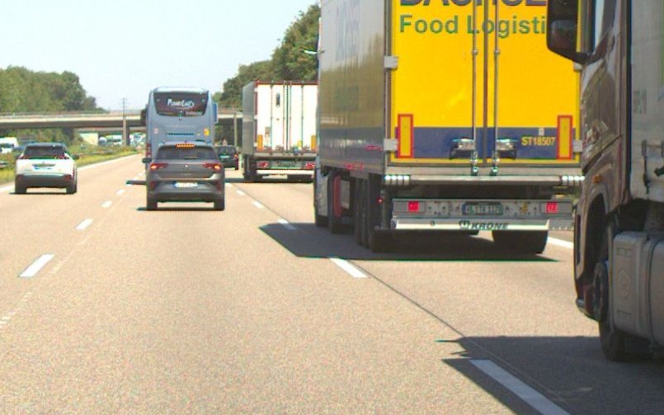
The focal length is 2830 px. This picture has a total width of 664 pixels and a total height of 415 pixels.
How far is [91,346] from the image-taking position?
20526 millimetres

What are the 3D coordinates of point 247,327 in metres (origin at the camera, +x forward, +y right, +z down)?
(22.86, -0.69, 0.97)

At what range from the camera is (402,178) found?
37.3 m

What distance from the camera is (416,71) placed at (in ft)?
113

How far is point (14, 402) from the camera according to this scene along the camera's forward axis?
53.7 ft

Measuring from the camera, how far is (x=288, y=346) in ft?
67.7

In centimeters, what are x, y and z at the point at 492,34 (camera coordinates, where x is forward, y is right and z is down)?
(3479, 196, -211)

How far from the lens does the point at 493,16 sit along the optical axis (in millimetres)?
34774

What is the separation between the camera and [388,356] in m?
19.9

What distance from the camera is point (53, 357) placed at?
19.5 metres

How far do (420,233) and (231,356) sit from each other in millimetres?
18014

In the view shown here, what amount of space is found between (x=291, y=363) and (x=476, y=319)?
5.25 metres

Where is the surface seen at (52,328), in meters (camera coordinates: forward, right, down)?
(22.51, -2.23, 0.96)

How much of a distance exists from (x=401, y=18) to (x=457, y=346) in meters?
16.5

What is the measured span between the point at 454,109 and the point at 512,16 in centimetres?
135

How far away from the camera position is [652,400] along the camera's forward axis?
1683cm

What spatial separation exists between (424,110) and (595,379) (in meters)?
16.2

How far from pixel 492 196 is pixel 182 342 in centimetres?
1917
